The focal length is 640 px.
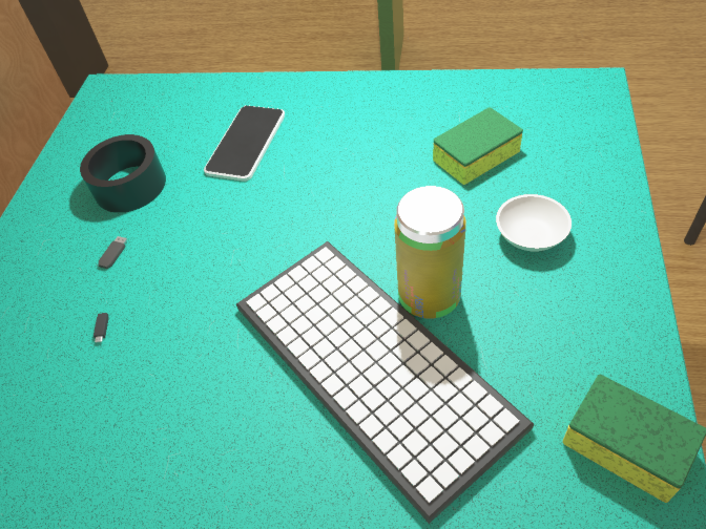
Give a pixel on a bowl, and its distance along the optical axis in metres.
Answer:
(533, 221), 0.738 metres

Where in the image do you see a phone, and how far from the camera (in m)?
(245, 143), 0.865 m

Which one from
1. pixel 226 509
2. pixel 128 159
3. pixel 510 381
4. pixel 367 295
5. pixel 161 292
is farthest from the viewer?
pixel 128 159

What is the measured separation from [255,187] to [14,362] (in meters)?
0.352

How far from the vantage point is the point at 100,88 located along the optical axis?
99.4 cm

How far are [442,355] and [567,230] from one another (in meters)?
0.202

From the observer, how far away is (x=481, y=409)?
59.2 centimetres

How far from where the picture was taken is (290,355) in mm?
645

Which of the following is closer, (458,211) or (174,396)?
(458,211)

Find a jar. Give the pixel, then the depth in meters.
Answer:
[430,251], 0.581 meters

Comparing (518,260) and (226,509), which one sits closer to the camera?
(226,509)

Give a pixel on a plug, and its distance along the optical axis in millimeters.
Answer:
(112, 253), 763 millimeters

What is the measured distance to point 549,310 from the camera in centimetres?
66.9

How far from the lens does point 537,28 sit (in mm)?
2445

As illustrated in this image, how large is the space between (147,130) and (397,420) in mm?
582

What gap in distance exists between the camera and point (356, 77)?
0.947m

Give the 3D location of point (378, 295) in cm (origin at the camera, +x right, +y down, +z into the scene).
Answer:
(2.7, 3.3, 67.8)

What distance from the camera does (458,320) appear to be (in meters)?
0.670

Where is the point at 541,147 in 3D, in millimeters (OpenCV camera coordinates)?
(238, -148, 818)

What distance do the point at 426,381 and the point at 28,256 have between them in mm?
522

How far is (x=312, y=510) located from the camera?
0.562m
